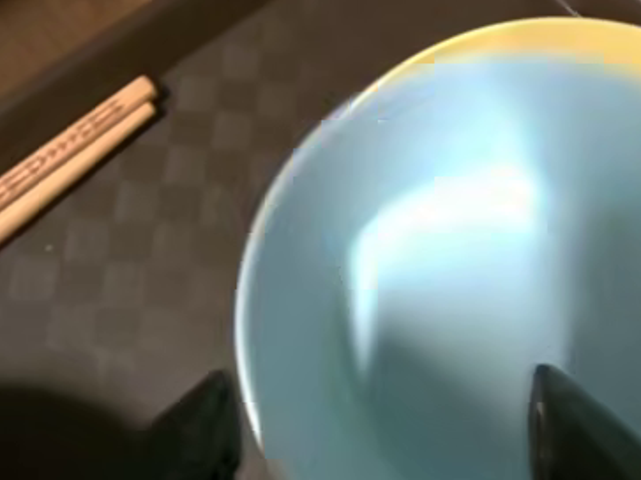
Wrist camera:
Point column 380, row 420 vs point column 550, row 466: is the first one nearer the camera?
Answer:
No
Which is nearest the camera out of point column 46, row 127 and point column 620, row 472? Use a full sentence.
Answer:
In this photo, of point column 46, row 127 and point column 620, row 472, the one closer to the camera is point column 620, row 472.
depth from camera for point column 57, row 140
Use a full sentence.
Answer:
Point column 57, row 140 is at a depth of 17.5cm.
Point column 467, row 323 is how far from the camera? Use a full sentence.
Answer:
The camera is separated from point column 467, row 323 by 16.5cm.
Depth reading at point column 410, row 142? Use a full sentence.
Answer:
From where the picture was taken, point column 410, row 142 is about 16.5cm away.
